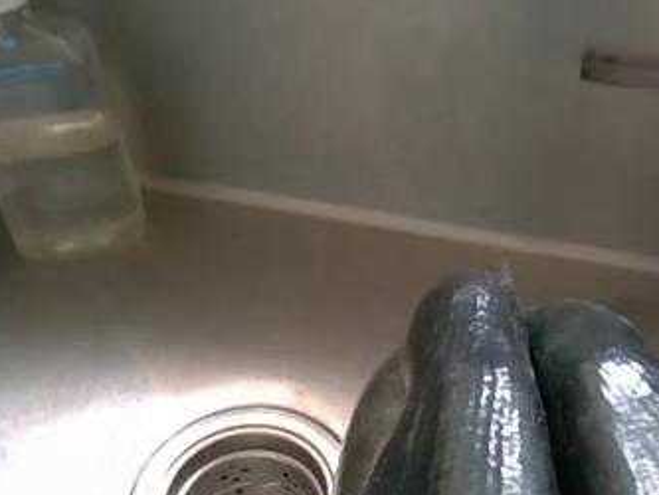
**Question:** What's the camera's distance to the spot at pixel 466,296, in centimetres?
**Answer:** 8.2 centimetres

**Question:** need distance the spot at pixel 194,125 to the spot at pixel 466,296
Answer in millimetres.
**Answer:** 441 millimetres

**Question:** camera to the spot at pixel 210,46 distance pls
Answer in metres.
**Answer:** 0.465 metres

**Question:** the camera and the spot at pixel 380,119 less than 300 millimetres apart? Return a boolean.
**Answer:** false

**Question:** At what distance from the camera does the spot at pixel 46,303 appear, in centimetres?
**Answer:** 47.1 centimetres

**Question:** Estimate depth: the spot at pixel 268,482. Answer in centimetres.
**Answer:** 38.2 centimetres

